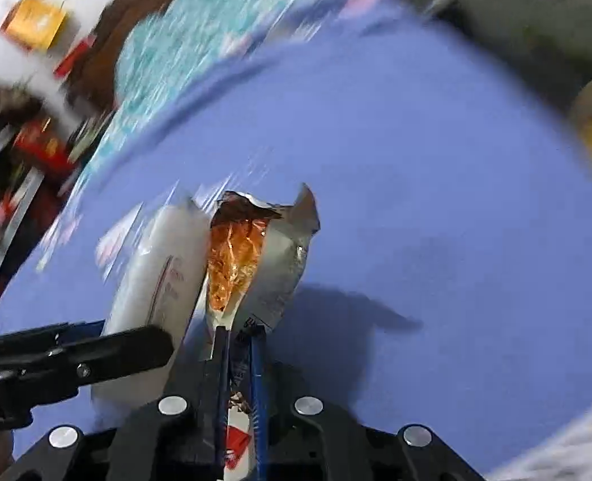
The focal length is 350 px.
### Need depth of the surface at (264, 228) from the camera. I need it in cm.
13.3 centimeters

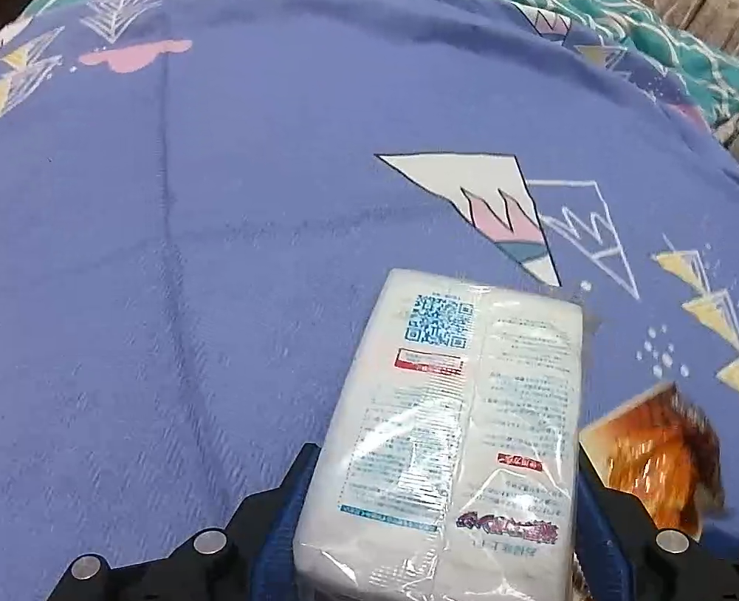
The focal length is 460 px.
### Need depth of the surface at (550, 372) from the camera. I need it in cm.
10.7 centimeters

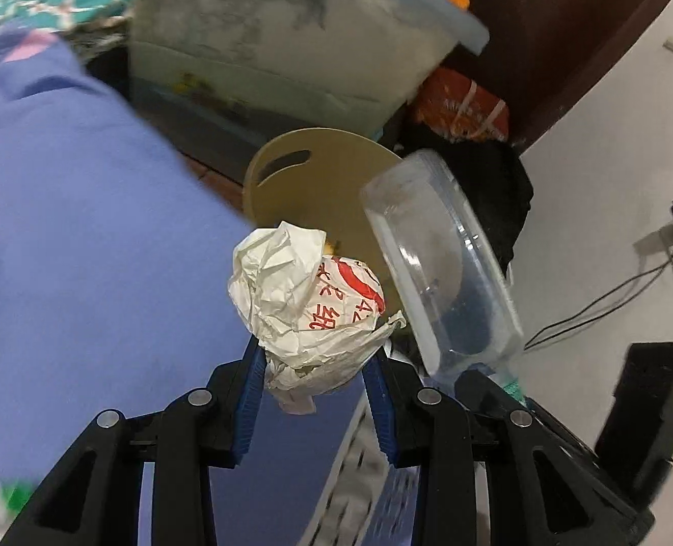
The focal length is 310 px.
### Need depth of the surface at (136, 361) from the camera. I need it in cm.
12.2 centimeters

